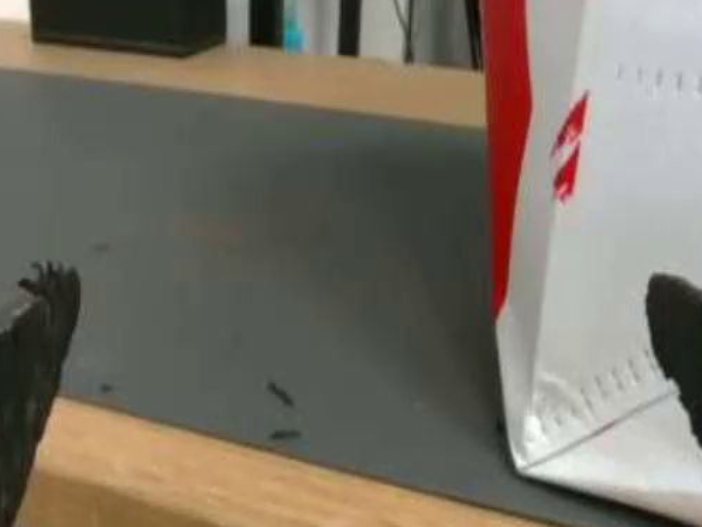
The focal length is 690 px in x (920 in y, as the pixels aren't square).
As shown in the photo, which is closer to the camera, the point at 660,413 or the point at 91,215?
the point at 660,413

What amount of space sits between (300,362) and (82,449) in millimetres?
92

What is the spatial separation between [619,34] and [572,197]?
3.7cm

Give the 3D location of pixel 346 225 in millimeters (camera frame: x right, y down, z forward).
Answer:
(-3, -17, 407)

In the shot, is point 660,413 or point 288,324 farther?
point 288,324

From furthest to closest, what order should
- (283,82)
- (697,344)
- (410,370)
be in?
(283,82), (410,370), (697,344)

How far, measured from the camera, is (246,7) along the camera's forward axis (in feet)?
3.710

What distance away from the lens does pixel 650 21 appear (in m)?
0.194

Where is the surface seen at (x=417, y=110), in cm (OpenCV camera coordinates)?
(6.0, -10.5, 63.6)

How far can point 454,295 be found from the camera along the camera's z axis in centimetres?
34.0

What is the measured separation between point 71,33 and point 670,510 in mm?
762

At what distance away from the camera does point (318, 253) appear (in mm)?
372

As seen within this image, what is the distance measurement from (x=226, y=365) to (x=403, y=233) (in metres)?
0.150

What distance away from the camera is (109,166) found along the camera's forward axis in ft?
1.522

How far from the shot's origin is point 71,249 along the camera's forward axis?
1.187 feet

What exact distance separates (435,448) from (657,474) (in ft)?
0.236

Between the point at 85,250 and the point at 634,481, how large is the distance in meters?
0.278

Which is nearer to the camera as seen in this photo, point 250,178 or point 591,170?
point 591,170

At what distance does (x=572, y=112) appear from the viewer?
204 millimetres

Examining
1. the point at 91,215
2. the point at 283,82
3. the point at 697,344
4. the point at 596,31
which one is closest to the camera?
the point at 697,344

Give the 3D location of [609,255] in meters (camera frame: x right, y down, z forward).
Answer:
(0.077, -0.002, 0.209)

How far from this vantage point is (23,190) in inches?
16.74

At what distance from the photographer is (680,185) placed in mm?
200
